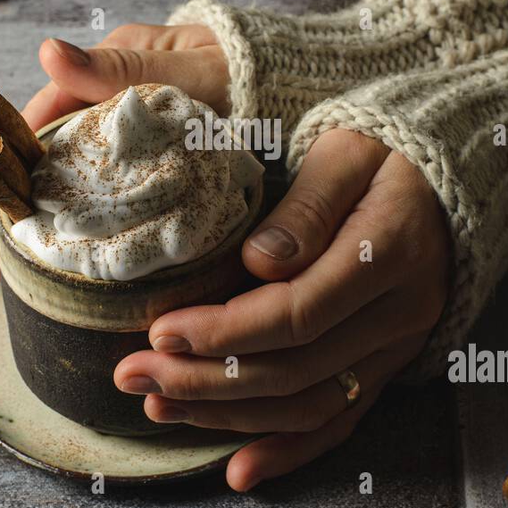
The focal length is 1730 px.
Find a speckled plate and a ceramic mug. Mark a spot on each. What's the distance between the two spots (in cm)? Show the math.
Speckled plate: at (49, 428), depth ≈ 66.2 cm
Ceramic mug: at (101, 320), depth ≈ 61.0 cm
Offset in the image plane ≈ 5.1 cm
Depth offset = 66.2 − 61.0 = 5.2 cm
Total distance = √(offset in the image plane² + depth offset²) = √(5.1² + 5.2²) = 7.3 cm
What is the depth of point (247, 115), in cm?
72.3
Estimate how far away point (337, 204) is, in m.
0.655
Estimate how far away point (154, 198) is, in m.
0.602
